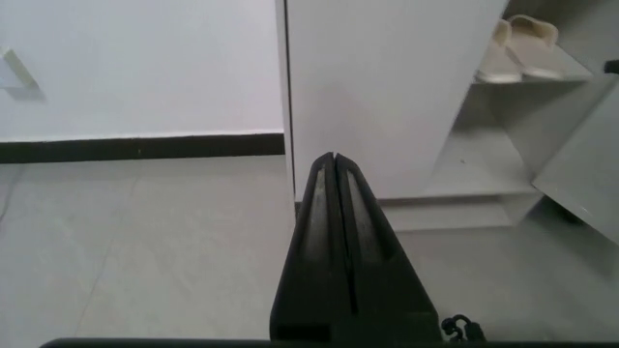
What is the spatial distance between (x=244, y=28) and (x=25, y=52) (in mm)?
467

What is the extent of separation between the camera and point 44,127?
0.785 meters

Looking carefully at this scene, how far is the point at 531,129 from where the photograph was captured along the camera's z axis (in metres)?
0.663

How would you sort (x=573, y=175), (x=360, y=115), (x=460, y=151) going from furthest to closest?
(x=460, y=151) > (x=573, y=175) > (x=360, y=115)

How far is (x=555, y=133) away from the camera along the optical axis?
1.948 ft

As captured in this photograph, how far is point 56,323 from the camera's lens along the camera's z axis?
24.31 inches

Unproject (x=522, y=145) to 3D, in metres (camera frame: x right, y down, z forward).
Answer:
(0.479, -0.070, 0.691)

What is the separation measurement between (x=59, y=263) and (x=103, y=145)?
0.306 metres

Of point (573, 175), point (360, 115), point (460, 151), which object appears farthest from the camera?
point (460, 151)

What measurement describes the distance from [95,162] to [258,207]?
484mm

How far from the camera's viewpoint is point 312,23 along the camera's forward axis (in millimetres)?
368

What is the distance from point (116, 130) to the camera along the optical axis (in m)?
0.806

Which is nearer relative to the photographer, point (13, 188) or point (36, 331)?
point (36, 331)

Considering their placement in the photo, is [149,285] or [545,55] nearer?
[545,55]

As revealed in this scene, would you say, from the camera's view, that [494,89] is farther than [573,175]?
Yes

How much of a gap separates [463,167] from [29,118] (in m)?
1.037

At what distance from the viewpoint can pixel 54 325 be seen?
61.6 centimetres

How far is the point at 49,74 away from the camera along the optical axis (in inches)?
27.27

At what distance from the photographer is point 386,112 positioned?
47.4cm

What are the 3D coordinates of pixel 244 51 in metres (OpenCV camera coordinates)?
(-0.137, -0.272, 0.679)

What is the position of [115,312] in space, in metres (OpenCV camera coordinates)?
(-0.389, 0.276, 0.629)

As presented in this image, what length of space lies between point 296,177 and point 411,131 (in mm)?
209

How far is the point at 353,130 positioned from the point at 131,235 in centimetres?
58.3
